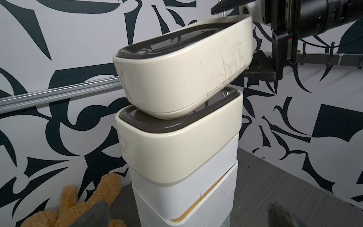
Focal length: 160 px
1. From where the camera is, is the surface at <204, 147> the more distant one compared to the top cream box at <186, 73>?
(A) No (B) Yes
(B)
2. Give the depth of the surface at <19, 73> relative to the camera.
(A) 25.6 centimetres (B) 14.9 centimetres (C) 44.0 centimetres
(C)
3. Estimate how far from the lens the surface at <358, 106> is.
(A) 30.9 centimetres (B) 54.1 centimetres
(B)
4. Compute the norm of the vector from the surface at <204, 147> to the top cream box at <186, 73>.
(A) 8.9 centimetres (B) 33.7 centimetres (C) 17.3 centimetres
(A)
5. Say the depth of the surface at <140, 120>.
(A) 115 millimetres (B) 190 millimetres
(B)
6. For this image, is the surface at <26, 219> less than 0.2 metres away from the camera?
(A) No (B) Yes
(A)
